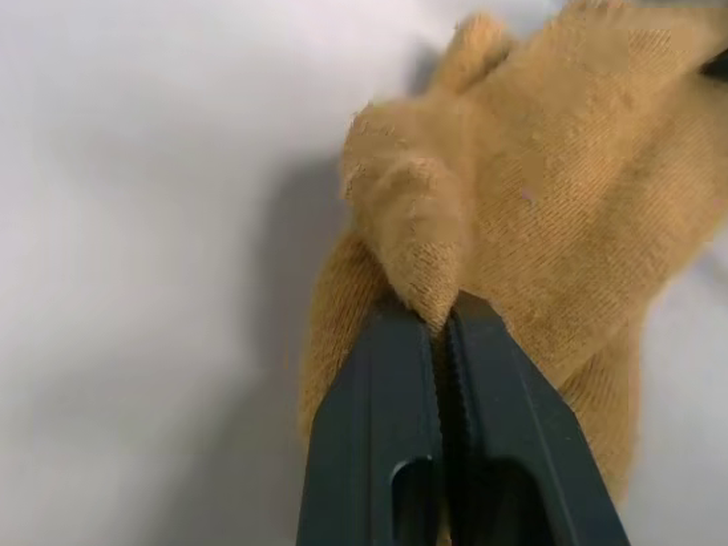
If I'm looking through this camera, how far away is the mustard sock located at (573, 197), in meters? 0.116 m.
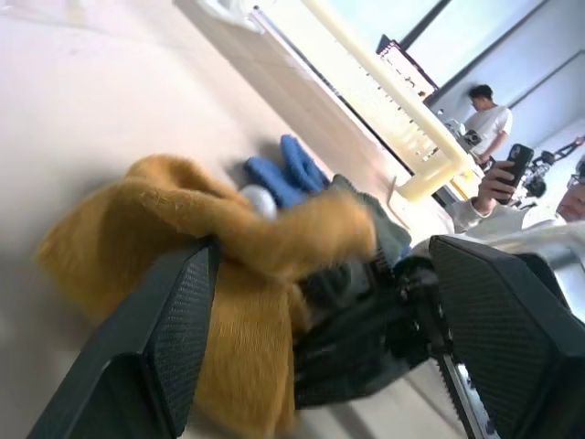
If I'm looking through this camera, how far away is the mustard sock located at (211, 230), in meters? 0.098 m.
